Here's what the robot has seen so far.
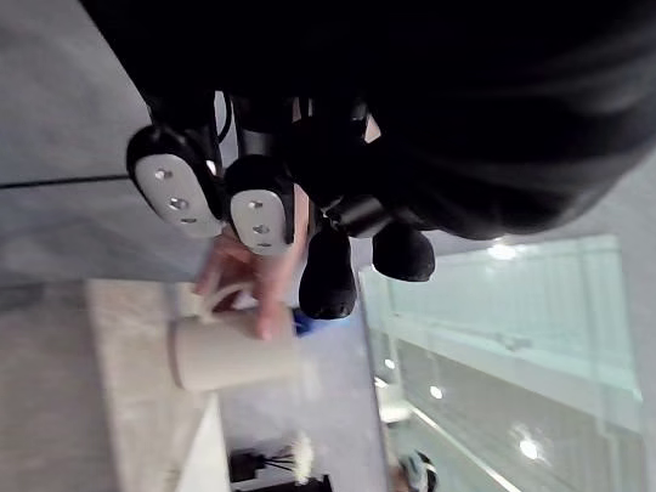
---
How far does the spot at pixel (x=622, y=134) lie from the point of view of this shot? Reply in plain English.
The depth is 5 cm.
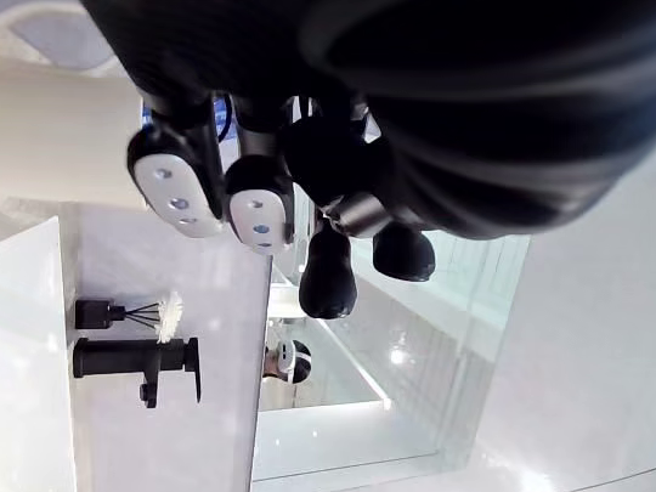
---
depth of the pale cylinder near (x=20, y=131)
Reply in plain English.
18 cm, roughly.
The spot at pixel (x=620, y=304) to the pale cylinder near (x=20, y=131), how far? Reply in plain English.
Somewhere around 124 cm.
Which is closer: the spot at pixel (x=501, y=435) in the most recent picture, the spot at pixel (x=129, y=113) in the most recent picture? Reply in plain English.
The closer one is the spot at pixel (x=129, y=113) in the most recent picture.
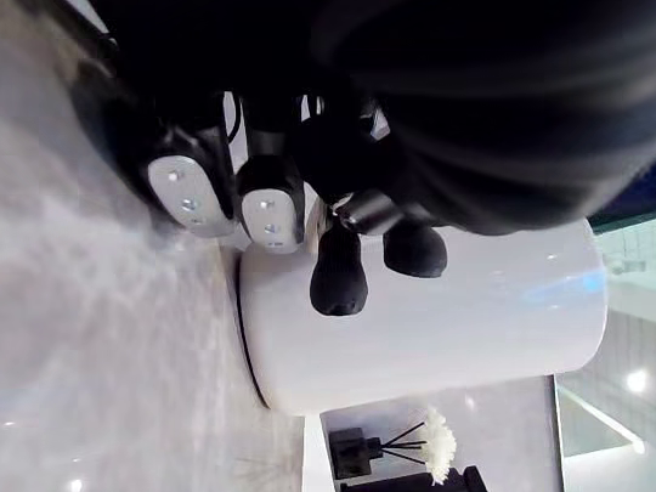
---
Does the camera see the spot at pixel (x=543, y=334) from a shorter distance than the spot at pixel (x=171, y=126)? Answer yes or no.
no
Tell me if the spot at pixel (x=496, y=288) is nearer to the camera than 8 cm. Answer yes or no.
no
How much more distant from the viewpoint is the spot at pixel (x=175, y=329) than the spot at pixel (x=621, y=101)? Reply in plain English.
That's about 5 cm.
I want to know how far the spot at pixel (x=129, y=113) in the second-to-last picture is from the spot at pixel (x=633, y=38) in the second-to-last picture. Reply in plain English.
21 cm
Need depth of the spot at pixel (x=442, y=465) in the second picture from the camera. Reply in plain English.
The spot at pixel (x=442, y=465) in the second picture sits about 91 cm away.
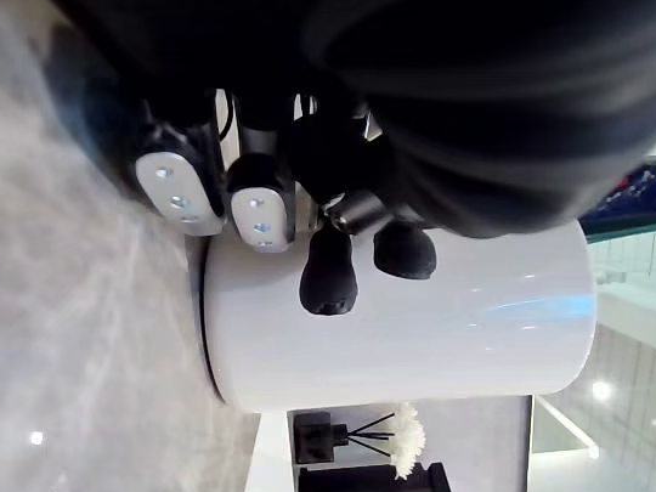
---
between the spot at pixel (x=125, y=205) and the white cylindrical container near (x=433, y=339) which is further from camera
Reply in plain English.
The farther one is the white cylindrical container near (x=433, y=339).
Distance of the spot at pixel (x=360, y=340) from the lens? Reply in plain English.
Roughly 13 cm from the viewpoint.
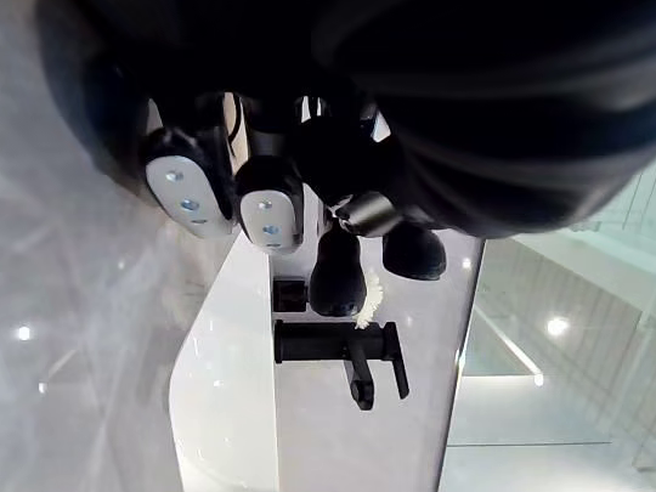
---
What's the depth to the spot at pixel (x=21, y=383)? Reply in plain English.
It's about 6 cm away.
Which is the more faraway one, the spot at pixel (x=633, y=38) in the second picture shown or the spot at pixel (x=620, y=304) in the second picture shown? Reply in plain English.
The spot at pixel (x=620, y=304) in the second picture shown is more distant.
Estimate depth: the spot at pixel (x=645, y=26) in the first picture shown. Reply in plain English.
That's 4 cm.
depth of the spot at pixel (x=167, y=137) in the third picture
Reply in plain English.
Somewhere near 8 cm.
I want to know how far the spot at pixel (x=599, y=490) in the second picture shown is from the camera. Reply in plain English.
122 cm, roughly.
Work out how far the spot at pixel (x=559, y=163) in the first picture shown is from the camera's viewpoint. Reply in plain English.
Roughly 5 cm.
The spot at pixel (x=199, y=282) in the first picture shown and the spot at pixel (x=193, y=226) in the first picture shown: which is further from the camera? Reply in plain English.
The spot at pixel (x=199, y=282) in the first picture shown is farther.
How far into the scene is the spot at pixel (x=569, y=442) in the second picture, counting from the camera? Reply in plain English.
Estimated at 106 cm.
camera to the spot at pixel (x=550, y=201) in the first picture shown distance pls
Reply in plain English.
I'd estimate 6 cm.
